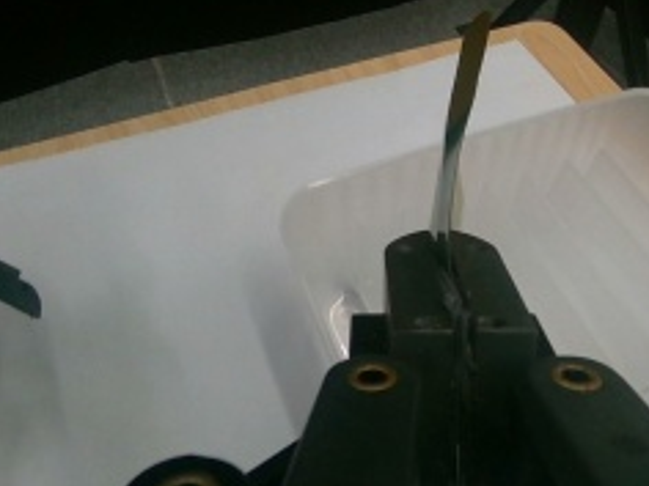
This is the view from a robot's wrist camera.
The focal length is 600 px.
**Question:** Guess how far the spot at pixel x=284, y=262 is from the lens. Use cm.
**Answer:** 37.1 centimeters

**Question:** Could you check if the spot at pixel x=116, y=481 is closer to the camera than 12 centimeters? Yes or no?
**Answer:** No

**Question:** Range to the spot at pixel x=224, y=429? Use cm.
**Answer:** 31.4 centimeters

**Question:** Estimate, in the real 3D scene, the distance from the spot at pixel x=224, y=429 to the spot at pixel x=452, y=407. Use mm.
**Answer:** 254 millimeters

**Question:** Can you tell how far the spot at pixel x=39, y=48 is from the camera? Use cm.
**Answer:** 132.1 centimeters

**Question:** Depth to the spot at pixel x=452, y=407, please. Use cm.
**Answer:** 8.0 centimeters

